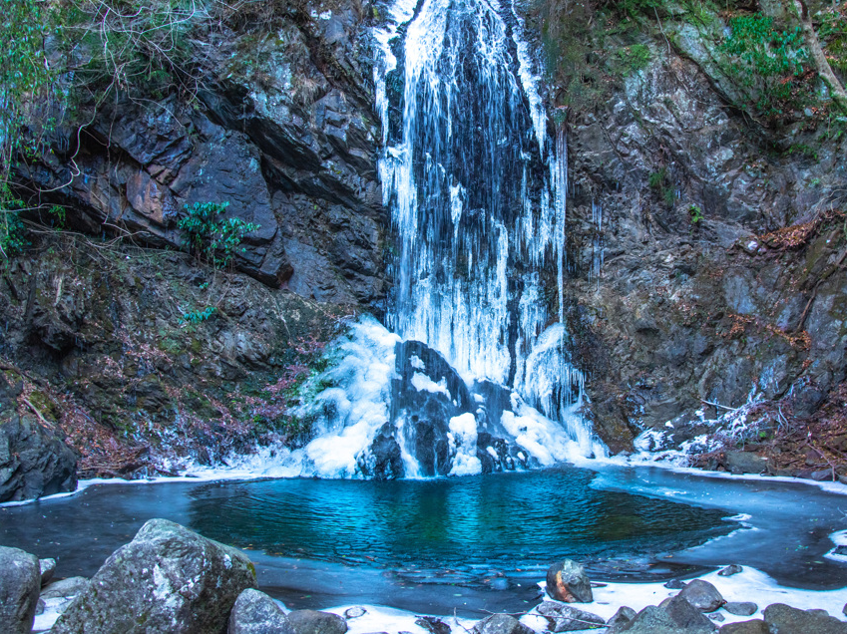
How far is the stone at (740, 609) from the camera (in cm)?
382.2
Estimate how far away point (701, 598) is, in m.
3.963
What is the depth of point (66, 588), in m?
4.074
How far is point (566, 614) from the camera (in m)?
3.723
